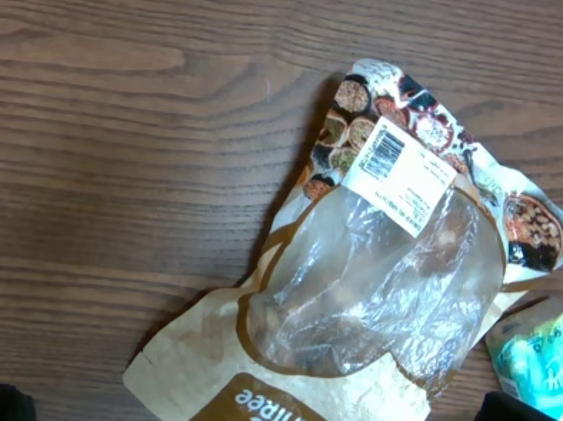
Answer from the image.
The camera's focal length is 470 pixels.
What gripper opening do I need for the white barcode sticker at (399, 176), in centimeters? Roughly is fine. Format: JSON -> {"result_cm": 5}
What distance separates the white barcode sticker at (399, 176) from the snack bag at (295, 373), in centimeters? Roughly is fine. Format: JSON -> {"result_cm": 11}
